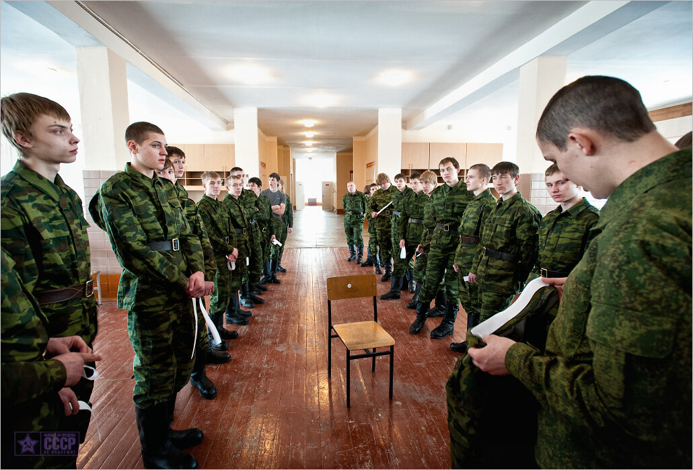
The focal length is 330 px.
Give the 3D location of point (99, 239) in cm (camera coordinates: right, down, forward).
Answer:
(-309, 5, 418)

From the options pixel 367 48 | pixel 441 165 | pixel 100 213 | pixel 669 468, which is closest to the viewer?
pixel 669 468

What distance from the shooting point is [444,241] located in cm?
336

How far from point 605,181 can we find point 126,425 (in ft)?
8.57

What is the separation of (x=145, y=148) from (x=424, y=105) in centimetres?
805

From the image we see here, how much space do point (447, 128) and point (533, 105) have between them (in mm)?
6682

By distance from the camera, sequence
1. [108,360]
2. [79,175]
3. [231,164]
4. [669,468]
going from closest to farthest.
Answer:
[669,468] → [108,360] → [79,175] → [231,164]

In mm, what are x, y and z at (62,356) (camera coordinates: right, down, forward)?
(-835, 356, 979)

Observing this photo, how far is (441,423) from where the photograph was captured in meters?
2.02

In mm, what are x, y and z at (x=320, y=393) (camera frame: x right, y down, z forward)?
(-182, 1114, 2340)

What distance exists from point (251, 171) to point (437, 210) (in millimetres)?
6552

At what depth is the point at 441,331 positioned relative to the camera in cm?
324

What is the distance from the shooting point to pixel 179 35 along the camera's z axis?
14.3ft

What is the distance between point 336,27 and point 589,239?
3.94m

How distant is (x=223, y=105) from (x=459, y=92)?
5.63m

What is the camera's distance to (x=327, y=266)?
628cm

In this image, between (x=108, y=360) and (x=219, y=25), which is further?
(x=219, y=25)

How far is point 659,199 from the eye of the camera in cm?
65

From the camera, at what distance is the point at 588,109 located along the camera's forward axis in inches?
29.6

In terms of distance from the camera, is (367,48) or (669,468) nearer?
(669,468)

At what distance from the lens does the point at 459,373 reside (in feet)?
3.39

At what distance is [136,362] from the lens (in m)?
1.68

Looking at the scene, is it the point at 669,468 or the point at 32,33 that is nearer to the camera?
the point at 669,468
